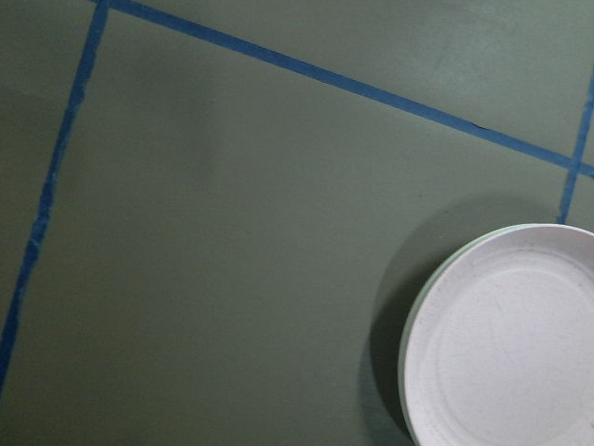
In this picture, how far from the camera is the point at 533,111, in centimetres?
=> 37.6 centimetres.
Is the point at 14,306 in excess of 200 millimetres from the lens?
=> Yep.
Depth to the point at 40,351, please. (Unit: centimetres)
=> 31.4 centimetres.
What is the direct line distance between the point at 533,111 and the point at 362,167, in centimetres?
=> 16.2 centimetres.
